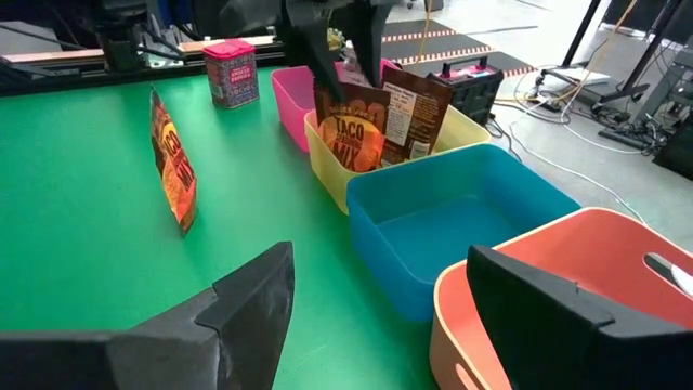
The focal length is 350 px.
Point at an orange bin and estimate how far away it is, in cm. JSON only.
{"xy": [590, 247], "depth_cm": 30.0}
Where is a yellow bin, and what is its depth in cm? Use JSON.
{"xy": [462, 133], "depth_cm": 42.6}
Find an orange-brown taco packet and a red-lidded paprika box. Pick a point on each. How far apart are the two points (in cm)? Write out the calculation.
Orange-brown taco packet: pixel (352, 120), depth ~ 35.0 cm
Red-lidded paprika box: pixel (230, 55), depth ~ 47.4 cm
Gap across the image ~ 20.2 cm
Depth gap = 47.4 - 35.0 = 12.4 cm
Total distance = sqrt(gap across the image**2 + depth gap**2) = sqrt(20.2**2 + 12.4**2) = 23.7 cm
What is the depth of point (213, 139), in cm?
46.2
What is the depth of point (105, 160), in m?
0.411
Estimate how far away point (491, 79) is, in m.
1.934
